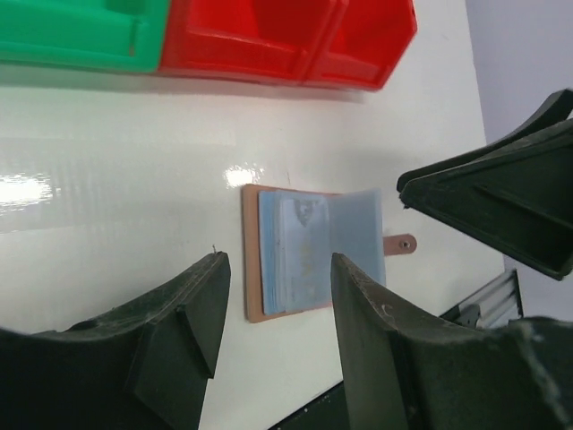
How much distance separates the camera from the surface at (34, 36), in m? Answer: Around 0.160 metres
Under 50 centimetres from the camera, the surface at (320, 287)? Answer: Yes
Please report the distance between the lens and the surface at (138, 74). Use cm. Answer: Around 22.6 centimetres
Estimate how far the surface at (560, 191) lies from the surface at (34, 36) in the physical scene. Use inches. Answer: Around 9.9 inches
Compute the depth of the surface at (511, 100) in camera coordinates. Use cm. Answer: Around 60.7 centimetres
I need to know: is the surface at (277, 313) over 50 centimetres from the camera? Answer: No
